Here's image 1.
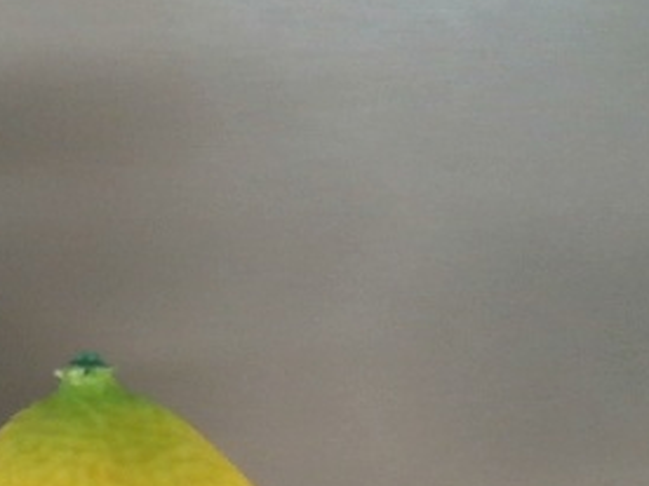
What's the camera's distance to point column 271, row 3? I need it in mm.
278 millimetres.
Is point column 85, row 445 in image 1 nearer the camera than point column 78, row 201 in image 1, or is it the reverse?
Point column 85, row 445 in image 1.
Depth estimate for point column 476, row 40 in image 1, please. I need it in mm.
289 millimetres.
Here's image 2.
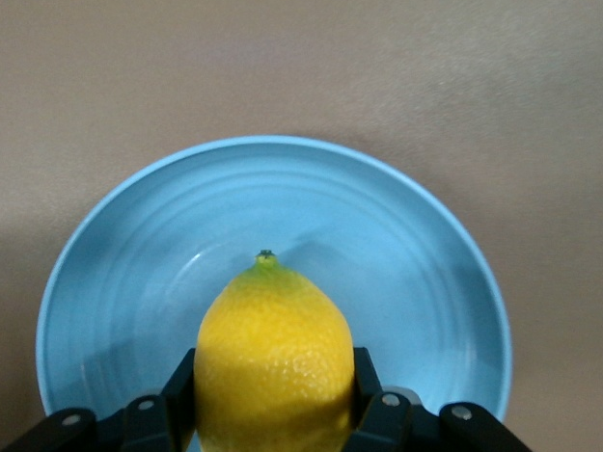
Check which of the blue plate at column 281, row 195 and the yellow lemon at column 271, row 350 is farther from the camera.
The blue plate.
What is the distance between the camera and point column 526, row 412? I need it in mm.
182 millimetres.
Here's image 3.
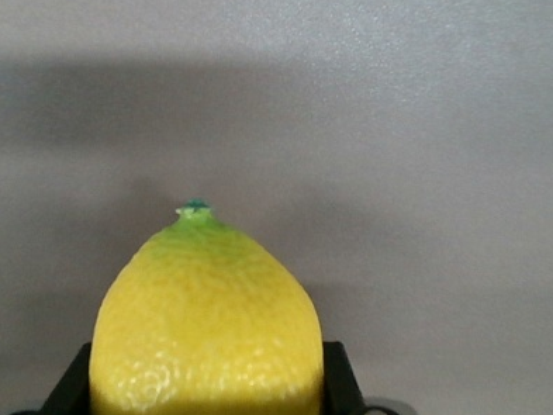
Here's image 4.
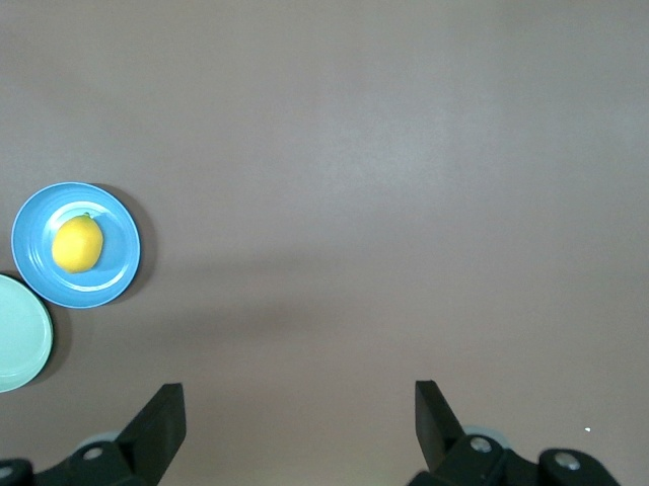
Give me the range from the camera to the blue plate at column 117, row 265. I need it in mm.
621 millimetres.
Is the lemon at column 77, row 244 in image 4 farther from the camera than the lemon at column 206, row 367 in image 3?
Yes.
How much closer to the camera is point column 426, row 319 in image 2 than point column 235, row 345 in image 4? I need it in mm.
483 millimetres.
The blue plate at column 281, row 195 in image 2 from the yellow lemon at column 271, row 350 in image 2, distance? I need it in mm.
67 millimetres.
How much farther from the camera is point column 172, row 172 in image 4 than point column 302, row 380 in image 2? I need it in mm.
503 millimetres.
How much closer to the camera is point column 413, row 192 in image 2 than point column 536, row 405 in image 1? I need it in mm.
166 millimetres.
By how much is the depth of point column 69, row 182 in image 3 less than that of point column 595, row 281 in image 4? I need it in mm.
457 millimetres.
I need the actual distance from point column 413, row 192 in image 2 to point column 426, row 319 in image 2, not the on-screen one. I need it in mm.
56 millimetres.
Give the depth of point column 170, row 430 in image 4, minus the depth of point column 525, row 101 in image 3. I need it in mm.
-40 millimetres.
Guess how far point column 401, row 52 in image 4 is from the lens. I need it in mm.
590 millimetres.
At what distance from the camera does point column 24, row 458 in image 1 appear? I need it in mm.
128 millimetres.
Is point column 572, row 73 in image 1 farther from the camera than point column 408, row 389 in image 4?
No.
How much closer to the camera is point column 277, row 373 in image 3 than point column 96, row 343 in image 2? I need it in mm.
40 millimetres.
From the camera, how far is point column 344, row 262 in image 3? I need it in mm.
187 millimetres.
